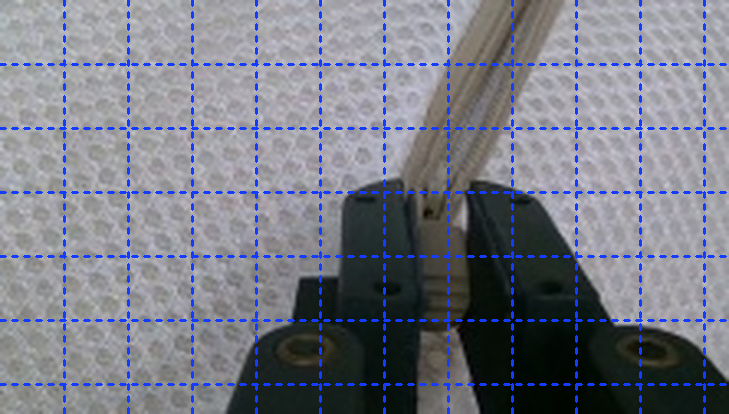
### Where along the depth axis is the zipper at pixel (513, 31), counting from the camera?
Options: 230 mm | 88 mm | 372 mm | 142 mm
142 mm

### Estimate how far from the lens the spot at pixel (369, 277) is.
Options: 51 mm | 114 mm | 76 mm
76 mm

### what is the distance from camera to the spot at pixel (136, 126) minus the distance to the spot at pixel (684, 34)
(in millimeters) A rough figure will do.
-25 mm.

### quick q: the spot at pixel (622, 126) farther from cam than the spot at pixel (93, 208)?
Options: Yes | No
Yes

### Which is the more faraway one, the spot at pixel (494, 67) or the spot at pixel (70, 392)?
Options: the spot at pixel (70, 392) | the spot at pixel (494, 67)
the spot at pixel (494, 67)

